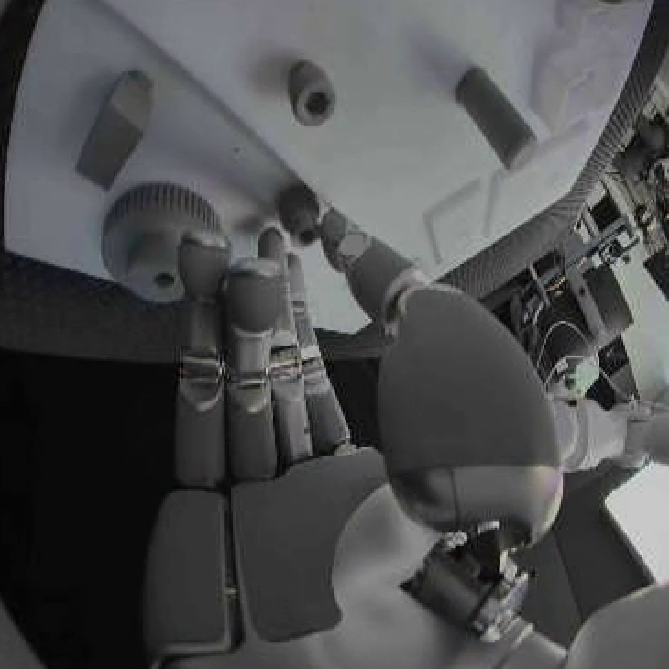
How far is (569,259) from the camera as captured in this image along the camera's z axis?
802 millimetres

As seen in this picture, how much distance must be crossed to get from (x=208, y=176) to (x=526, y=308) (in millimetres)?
1648

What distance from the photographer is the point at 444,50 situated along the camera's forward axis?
0.062 m

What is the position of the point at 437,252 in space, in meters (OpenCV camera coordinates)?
(0.106, -0.068, 0.235)

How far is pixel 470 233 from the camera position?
22.6 cm

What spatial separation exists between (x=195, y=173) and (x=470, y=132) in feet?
0.461

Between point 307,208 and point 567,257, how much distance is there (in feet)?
4.303

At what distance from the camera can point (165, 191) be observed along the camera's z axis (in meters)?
0.084

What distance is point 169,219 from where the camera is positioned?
3.39 inches

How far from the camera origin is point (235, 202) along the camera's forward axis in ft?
0.362

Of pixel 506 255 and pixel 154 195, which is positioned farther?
pixel 506 255

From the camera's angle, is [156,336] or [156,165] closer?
[156,165]

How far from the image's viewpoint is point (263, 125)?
0.233ft

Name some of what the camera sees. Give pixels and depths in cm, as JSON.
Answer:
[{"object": "small peg", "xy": [297, 206], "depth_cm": 11.4}]

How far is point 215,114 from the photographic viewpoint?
0.071m

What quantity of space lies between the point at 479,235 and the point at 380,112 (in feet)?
0.712

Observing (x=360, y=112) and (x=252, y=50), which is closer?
(x=252, y=50)

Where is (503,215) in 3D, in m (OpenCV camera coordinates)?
(0.183, -0.102, 0.217)
